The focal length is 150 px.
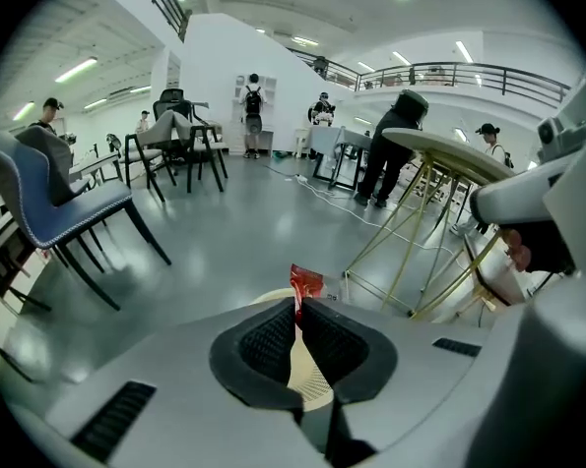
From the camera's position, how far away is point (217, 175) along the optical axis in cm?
133.9

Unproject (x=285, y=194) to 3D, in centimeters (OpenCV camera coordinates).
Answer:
(-9.0, -44.9, 163.7)

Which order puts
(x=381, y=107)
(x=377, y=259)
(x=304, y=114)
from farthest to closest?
(x=381, y=107), (x=304, y=114), (x=377, y=259)

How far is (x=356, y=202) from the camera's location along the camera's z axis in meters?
1.78

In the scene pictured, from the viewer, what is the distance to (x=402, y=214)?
5.712 feet

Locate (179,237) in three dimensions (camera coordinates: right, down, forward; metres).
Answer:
(-0.758, 0.033, 0.868)

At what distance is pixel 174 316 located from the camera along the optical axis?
0.51 metres

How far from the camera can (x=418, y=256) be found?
1063mm

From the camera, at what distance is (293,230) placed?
1.11m

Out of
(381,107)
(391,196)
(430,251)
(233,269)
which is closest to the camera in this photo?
(233,269)

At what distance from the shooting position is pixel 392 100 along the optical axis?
10.676 ft

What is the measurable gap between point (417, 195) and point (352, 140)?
289.6 centimetres

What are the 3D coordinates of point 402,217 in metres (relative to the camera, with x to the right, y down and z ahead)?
(1.415, -0.193, 1.665)

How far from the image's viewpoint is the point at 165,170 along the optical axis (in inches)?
74.73

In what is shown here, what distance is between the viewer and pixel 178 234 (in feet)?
2.92

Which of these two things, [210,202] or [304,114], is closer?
[210,202]

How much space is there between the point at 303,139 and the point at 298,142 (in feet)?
0.57

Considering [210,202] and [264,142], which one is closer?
[210,202]

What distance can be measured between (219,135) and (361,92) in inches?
238.57

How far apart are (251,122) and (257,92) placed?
632mm

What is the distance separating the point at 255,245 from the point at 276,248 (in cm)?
13.3

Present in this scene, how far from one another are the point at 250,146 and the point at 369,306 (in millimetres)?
3718
